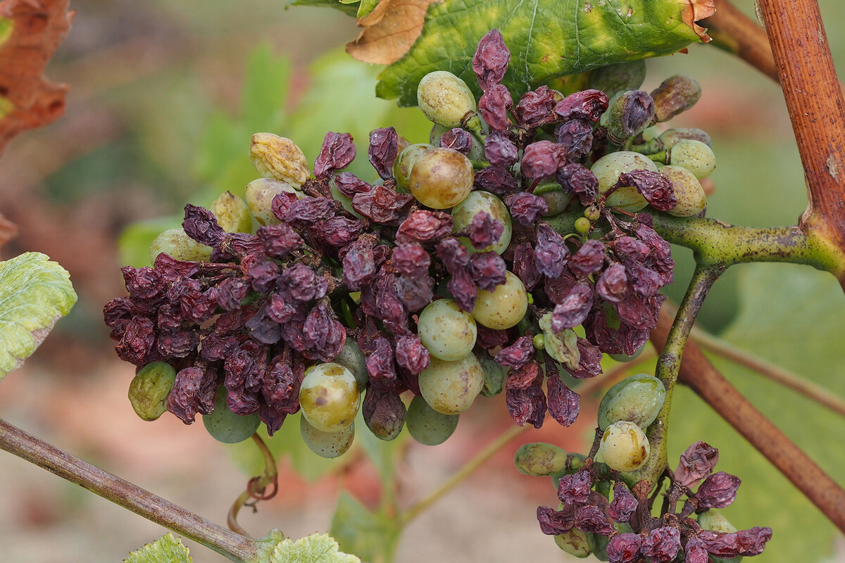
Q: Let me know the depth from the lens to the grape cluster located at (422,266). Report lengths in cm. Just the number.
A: 24.0
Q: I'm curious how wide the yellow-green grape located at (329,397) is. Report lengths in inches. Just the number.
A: 0.5
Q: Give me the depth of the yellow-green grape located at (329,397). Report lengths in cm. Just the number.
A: 24.6
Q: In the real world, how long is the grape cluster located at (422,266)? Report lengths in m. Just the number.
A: 0.136
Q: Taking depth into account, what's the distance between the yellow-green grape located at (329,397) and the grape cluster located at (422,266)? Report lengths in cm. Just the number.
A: 3.5
